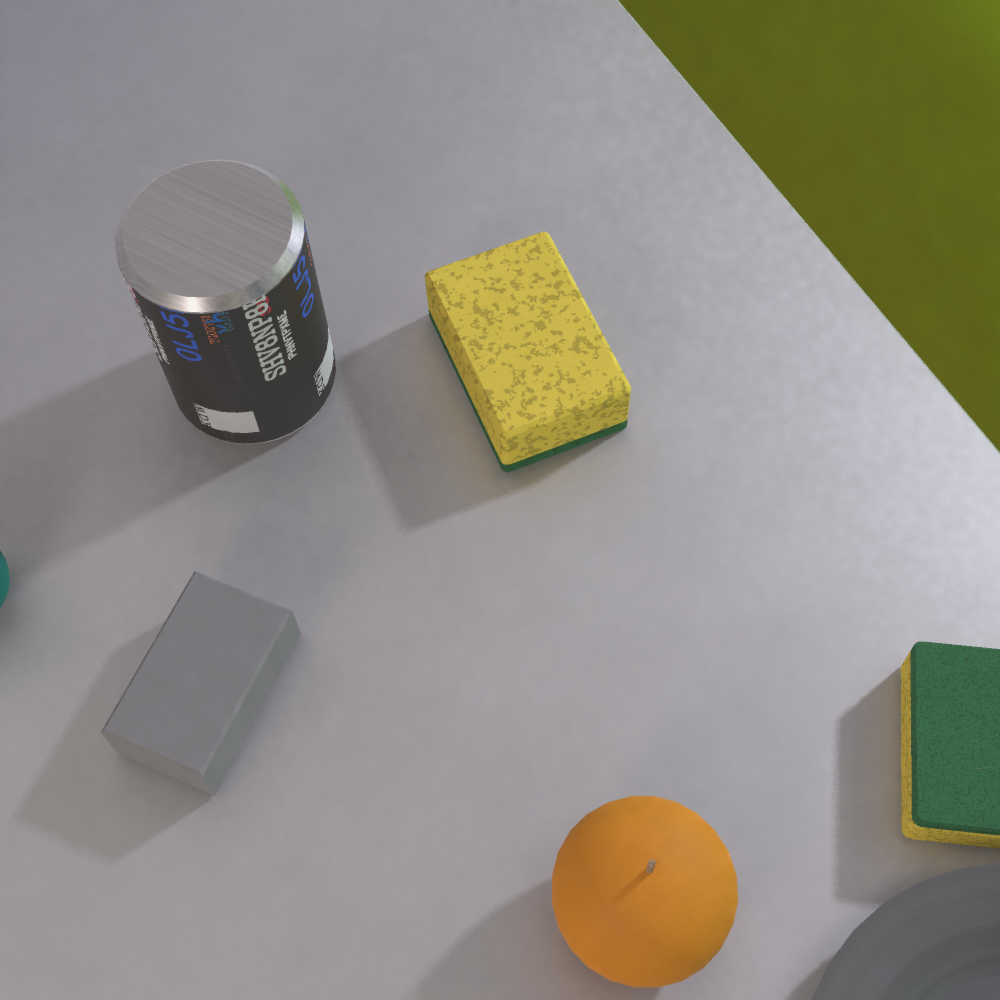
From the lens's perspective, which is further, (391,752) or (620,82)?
(620,82)

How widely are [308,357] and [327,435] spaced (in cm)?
4.8

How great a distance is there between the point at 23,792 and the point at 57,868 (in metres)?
0.035

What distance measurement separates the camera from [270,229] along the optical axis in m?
0.572

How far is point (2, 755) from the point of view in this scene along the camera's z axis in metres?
0.592

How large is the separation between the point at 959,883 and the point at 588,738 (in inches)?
5.86

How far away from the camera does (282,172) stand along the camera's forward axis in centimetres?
72.5

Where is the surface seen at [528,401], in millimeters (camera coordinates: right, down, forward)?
(12, -42, 623)

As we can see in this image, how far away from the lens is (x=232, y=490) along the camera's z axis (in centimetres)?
64.5

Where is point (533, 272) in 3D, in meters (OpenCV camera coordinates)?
(0.015, -0.101, 0.653)

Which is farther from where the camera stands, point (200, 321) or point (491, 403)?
point (491, 403)

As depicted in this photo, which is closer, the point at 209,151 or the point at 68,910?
the point at 68,910

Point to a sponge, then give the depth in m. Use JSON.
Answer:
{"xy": [527, 351], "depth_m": 0.634}

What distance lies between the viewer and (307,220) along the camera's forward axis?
2.333 ft

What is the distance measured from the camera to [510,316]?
2.109ft

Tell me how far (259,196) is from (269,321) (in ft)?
0.162

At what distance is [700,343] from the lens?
0.674 metres

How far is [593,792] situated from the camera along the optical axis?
579 mm
